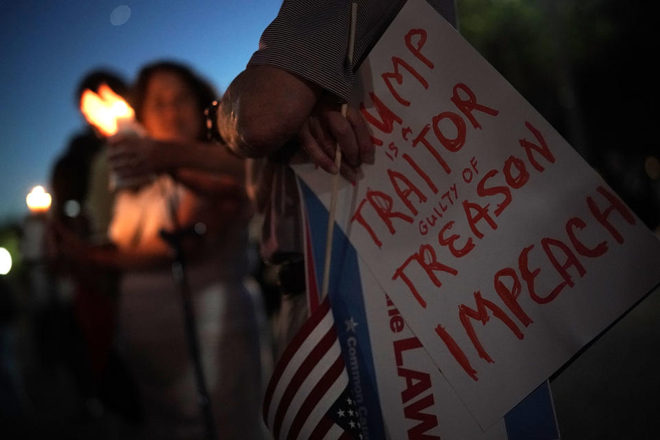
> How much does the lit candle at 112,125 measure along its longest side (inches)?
9.3 inches
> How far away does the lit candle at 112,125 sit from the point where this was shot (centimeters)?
170.6 centimeters
